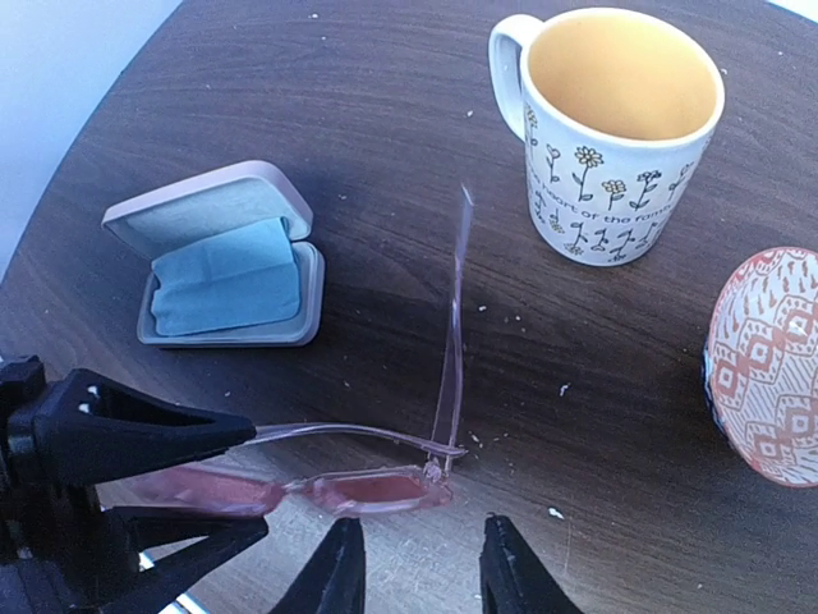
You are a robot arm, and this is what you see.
Prompt: Which way is the mug at x=611, y=96, left or right of the gripper jaws?
Response: Right.

Prompt: how far is the case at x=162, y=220 off the gripper centerline, left or right? Report lengths in cm.
Response: 18.3 cm to the left.

Prompt: My fingers vs the light blue cloth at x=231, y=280: how far apart, left to right? Report lengths in cm.
Response: 13.3 cm to the left.

Prompt: I need the approach-axis distance from the fingertips to the mug at x=611, y=96. Report lengths in cm.
Response: Approximately 16.0 cm.

